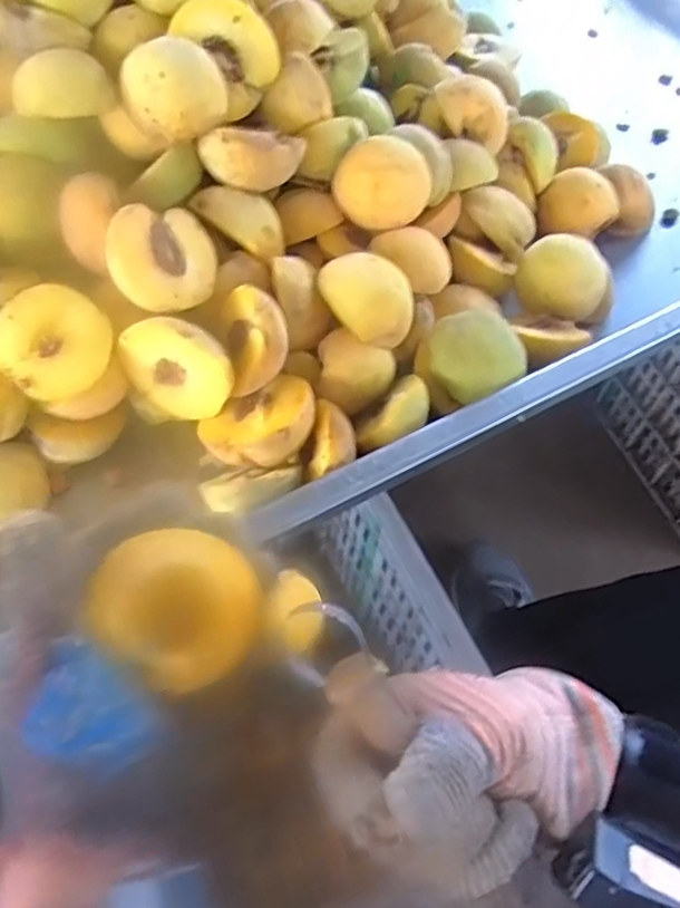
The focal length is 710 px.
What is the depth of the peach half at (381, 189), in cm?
51.0
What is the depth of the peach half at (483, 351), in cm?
49.4
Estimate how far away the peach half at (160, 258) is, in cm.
45.2
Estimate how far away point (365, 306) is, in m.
0.459
